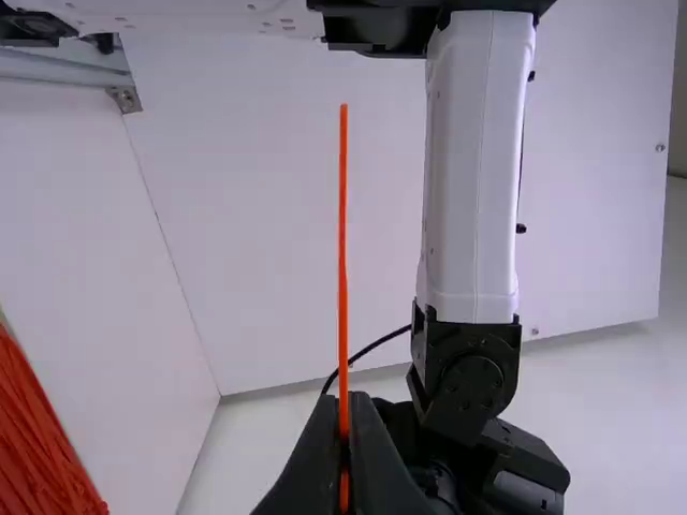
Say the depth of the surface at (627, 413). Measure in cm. 74.0
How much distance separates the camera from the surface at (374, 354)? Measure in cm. 92.8
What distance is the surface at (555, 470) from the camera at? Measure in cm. 27.8
